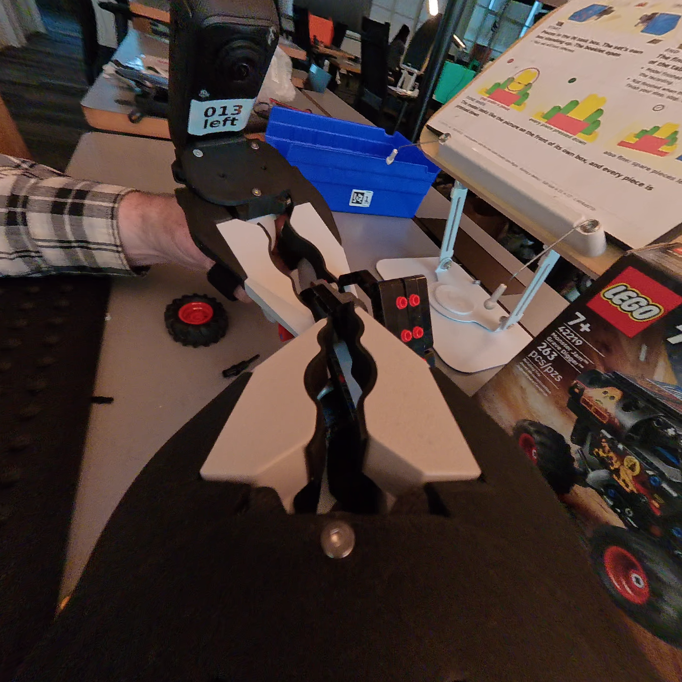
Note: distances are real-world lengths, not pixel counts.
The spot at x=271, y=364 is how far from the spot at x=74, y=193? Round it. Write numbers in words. twenty-seven centimetres
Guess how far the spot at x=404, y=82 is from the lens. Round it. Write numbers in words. two hundred fifty-four centimetres
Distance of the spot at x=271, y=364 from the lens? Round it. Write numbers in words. ten centimetres
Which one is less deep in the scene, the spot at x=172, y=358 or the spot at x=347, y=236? the spot at x=172, y=358
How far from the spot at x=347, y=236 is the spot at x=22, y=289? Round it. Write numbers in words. forty centimetres
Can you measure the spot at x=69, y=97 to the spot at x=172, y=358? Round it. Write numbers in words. three hundred seventy-nine centimetres
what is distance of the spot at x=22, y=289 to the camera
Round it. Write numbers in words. twenty-five centimetres
